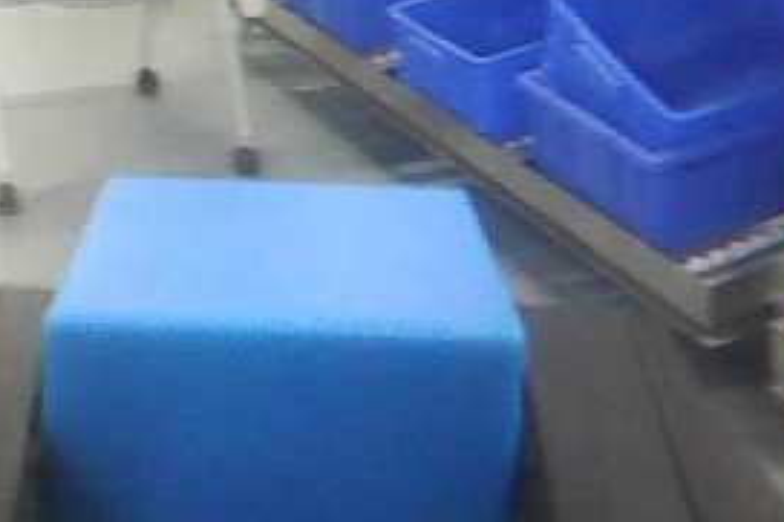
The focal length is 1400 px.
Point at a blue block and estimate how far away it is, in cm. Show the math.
Position in the image: (281, 399)
Endpoints: (50, 455), (514, 475)
Size in pixels = sqrt((514 - 50)^2 + (475 - 455)^2) = 464 px
Real size: about 3.0 cm
Distance from the camera = focal length * real size / size in pixels = 1400 * 3.0 / 464 = 9.1 cm
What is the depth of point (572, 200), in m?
2.136
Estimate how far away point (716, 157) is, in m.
1.944
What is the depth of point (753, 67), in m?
2.147
